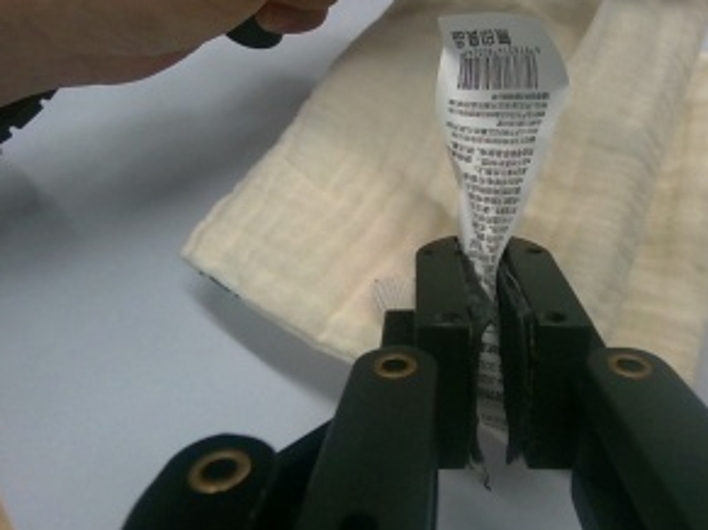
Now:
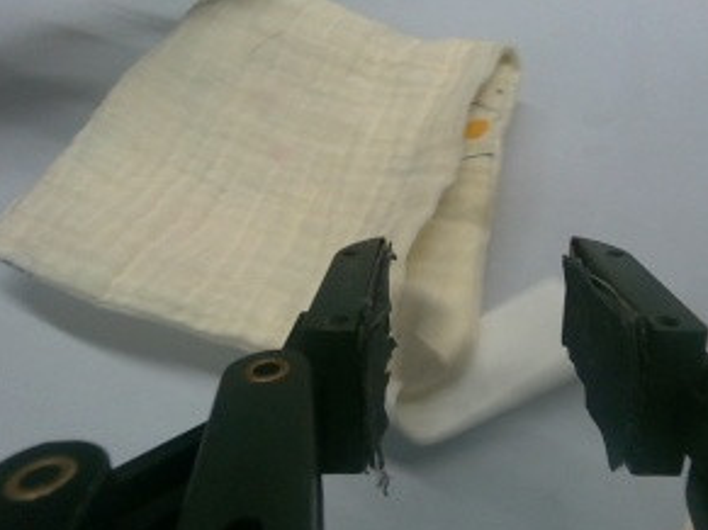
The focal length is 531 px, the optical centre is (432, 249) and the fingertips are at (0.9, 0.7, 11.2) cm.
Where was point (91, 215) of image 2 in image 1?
[305, 228]
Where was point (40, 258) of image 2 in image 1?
[249, 280]
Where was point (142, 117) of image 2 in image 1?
[354, 106]
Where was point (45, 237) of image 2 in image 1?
[254, 253]
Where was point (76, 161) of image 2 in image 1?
[287, 162]
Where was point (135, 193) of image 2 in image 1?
[352, 203]
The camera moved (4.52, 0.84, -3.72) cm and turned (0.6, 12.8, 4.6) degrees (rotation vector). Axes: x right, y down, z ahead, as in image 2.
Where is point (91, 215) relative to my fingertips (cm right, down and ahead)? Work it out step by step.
In image 1: (305, 228)
Lens distortion: small
Corrected for the turn = (305, 228) rotated by (-0.6, -12.8, -4.6) degrees = (169, 248)
Disparity in x = 169 − 91 = 78 px
Pixels from centre = 169 − 432 = -263 px
Depth = (focal length × move right − pixels from centre × move ahead) ÷ disparity = (531 × 4.52 − (-263) × (-3.72)) ÷ 78 = (2400.12 − 978.36) ÷ 78 = 1421.76 ÷ 78 = 18.2 cm
Right of the camera = (x − centre x) × depth ÷ focal length = (91 − 432) × 18.2 ÷ 531 = -11.7 cm
Down from the camera = (y − centre y) × depth ÷ focal length = (215 − 249) × 18.2 ÷ 531 = -1.2 cm
Offset = (right, down, depth) − fingertips = (-11.7, -1.2, 18.2) − (0.9, 0.7, 11.2) = (-12.6, -1.9, 7.0) cm
Is that point where the fingertips would close? no
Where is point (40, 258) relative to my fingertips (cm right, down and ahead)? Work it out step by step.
In image 1: (249, 280)
Lens distortion: small
Corrected for the turn = (249, 280) rotated by (-0.6, -12.8, -4.6) degrees = (106, 311)
Disparity in x = 106 − 40 = 66 px
Pixels from centre = 106 − 432 = -326 px
Depth = (focal length × move right − pixels from centre × move ahead) ÷ disparity = (531 × 4.52 − (-326) × (-3.72)) ÷ 66 = (2400.12 − 1212.72) ÷ 66 = 1187.4 ÷ 66 = 18.0 cm
Right of the camera = (x − centre x) × depth ÷ focal length = (40 − 432) × 18.0 ÷ 531 = -13.3 cm
Down from the camera = (y − centre y) × depth ÷ focal length = (258 − 249) × 18.0 ÷ 531 = 0.3 cm
Offset = (right, down, depth) − fingertips = (-13.3, 0.3, 18.0) − (0.9, 0.7, 11.2) = (-14.2, -0.4, 6.8) cm
Is that point where the fingertips would close? no
